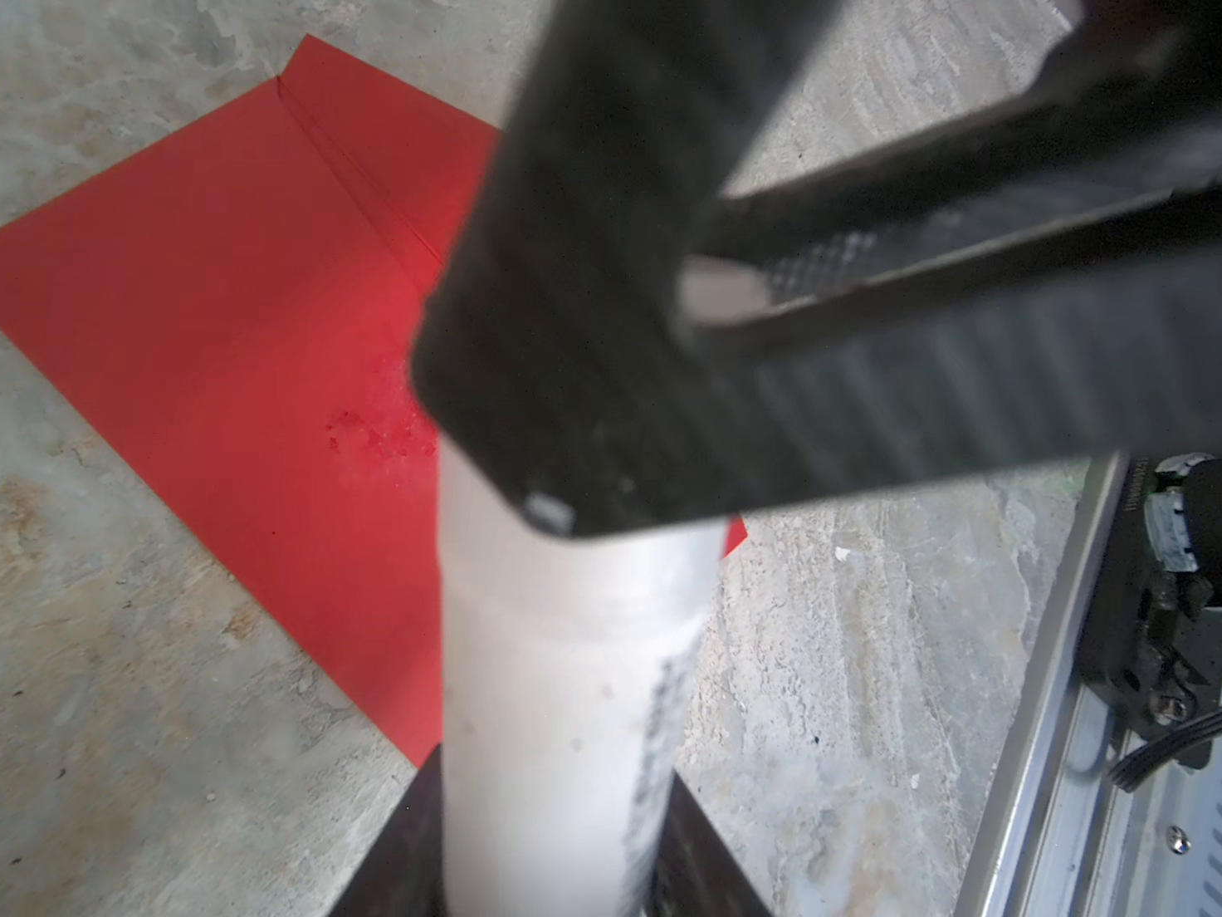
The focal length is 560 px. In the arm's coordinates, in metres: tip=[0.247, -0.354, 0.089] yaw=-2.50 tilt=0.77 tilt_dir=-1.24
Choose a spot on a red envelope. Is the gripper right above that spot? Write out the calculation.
Red envelope: at (209, 291)
Spot straight below the gripper: (544, 773)
Gap right in the picture ≈ -0.083 m
Gap up in the picture ≈ 0.112 m
Picture right, in the arm's axes = (cos(yaw), sin(yaw)) = (cos(-2.50), sin(-2.50)) = (-0.801, -0.598)
Picture up, in the arm's axes = (-sin(yaw), cos(yaw)) = (0.598, -0.801)
Move = gap right × picture right + gap up × picture up = -0.083 × (-0.801, -0.598) + 0.112 × (0.598, -0.801) = (0.133, -0.040) m
New position = tip + move = (0.247, -0.354) + (0.133, -0.040) = (0.380, -0.394) m
Distance to move = √(0.133² + (-0.040)²) = 0.139 m
Lined up (within 0.02 m)? 0.139 ≥ 0.02, so no
